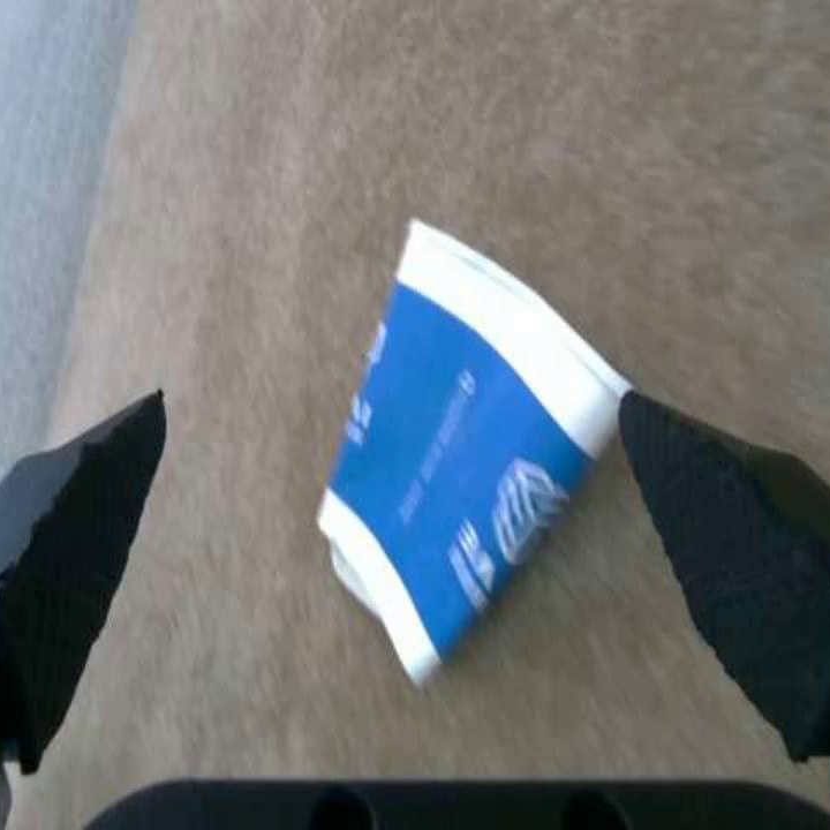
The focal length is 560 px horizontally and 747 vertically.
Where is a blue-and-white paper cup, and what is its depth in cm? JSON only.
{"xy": [484, 405], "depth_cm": 20.4}
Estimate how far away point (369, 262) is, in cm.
29.5
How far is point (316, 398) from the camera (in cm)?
30.1
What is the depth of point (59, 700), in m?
0.082
